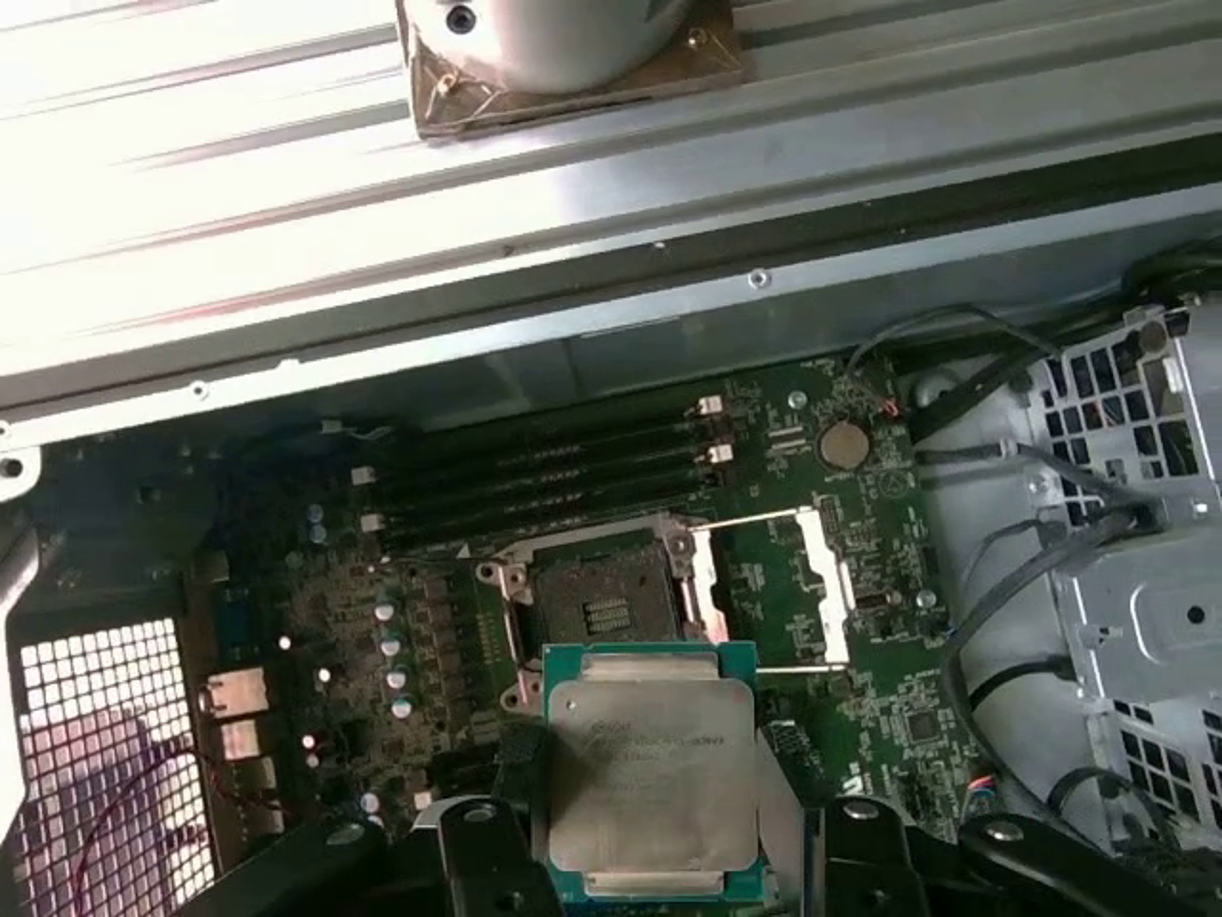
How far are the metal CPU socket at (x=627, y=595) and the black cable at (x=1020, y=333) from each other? 19.4 cm.
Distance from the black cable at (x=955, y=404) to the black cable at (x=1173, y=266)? 9.5 cm.
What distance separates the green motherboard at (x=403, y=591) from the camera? 32.6 cm.
